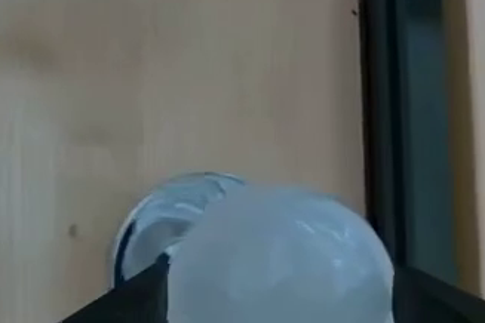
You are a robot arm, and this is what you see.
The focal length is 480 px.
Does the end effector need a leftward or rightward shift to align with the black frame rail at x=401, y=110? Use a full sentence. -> With respect to the fingers, the black frame rail at x=401, y=110 is located on the right.
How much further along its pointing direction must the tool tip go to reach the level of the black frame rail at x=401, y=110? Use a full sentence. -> In the pointing direction, the distance still to close between the jaws and the black frame rail at x=401, y=110 is 167 millimetres.
